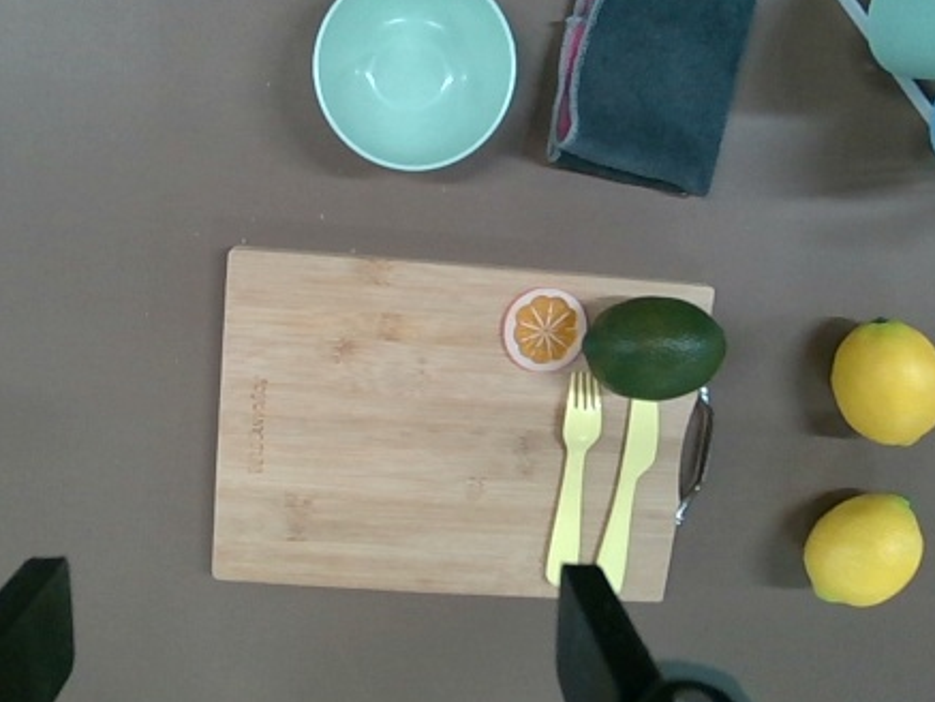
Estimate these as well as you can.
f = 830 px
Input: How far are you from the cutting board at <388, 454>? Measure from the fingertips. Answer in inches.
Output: 16.4
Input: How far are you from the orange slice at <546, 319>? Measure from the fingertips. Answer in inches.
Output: 16.3
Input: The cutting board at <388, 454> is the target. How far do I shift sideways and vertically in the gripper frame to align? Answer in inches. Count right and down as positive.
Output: 0.9, 4.2
